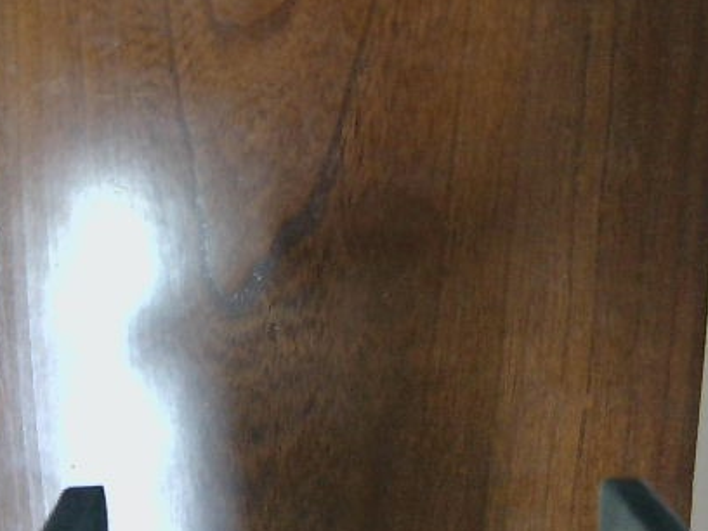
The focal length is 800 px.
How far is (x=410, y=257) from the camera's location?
262 mm

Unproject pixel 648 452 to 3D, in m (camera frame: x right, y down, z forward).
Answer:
(0.097, 0.061, 0.281)

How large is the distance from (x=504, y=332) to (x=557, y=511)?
0.07m

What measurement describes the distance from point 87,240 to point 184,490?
0.09 meters

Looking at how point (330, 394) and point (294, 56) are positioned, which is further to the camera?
point (330, 394)

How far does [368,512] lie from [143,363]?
91mm

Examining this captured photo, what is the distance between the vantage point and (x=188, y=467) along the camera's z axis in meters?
0.27

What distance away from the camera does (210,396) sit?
266mm

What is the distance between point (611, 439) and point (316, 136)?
14.0 centimetres

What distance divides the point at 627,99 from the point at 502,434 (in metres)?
0.12

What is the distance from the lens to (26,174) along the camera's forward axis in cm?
24.8

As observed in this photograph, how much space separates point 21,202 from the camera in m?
0.25

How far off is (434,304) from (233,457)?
84 millimetres

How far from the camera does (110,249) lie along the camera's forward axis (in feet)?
0.83

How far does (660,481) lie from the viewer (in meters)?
0.28

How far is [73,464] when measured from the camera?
26.7 centimetres

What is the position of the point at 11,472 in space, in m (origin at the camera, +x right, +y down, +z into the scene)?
(-0.114, 0.069, 0.265)

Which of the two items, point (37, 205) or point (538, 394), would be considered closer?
point (37, 205)

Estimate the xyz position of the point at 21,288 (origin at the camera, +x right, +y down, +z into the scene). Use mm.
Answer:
(-108, 8, 254)

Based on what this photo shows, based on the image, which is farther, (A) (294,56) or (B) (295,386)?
(B) (295,386)

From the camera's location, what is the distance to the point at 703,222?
0.876ft
